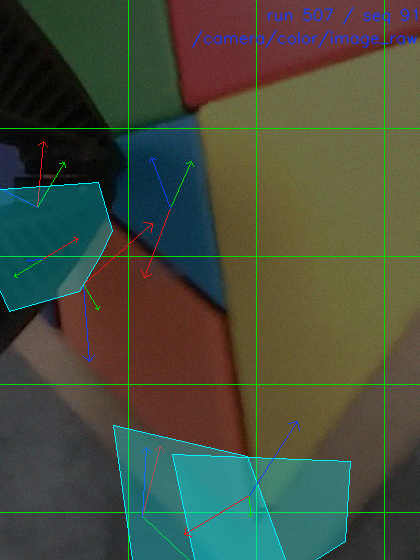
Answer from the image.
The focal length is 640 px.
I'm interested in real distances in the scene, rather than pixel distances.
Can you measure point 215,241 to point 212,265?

0.5 cm

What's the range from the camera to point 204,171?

12.0 cm

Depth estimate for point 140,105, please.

12.5 cm

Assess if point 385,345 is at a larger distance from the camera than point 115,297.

No

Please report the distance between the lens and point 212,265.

12.0 cm

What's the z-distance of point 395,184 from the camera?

10.3 cm

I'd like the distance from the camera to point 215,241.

11.9 cm

